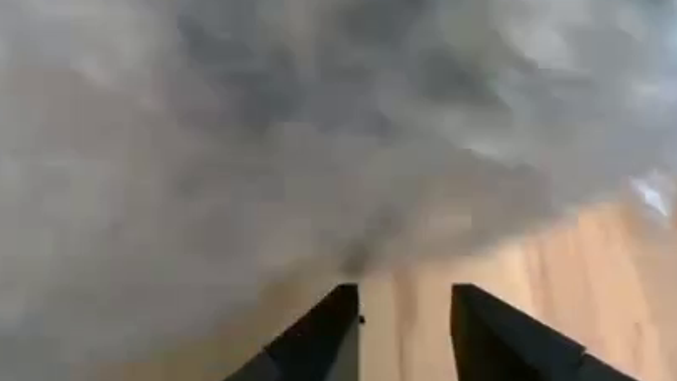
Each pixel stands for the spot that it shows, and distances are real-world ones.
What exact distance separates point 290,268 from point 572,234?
0.099 m

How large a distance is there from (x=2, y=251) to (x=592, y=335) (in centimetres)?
15.5

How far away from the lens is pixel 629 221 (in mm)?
191

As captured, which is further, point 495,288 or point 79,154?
point 495,288

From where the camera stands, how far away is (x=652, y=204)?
0.661ft

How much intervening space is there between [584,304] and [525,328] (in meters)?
0.097

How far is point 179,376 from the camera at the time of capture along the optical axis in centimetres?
11.2

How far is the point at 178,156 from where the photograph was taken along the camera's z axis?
139 mm

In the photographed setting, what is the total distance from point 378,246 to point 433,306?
0.86 inches

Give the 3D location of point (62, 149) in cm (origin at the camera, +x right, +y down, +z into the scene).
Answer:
(-6.6, -1.0, 13.0)

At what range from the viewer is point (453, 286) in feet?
0.330

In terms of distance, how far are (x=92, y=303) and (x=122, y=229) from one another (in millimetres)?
19

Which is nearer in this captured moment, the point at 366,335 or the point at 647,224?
the point at 366,335

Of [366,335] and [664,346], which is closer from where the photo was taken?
[366,335]

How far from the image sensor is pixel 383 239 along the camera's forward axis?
149 millimetres

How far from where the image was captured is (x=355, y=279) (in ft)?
0.457

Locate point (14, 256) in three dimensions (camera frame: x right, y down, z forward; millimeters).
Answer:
(-69, 14, 114)

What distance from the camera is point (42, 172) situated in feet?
0.410

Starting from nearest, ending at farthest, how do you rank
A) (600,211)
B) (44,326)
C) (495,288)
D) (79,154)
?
(44,326) → (79,154) → (495,288) → (600,211)

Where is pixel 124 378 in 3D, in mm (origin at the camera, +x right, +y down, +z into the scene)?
(-44, 38, 108)

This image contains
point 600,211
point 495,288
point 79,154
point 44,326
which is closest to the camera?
point 44,326

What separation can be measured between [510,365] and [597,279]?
117 millimetres

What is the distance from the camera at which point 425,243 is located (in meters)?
0.152
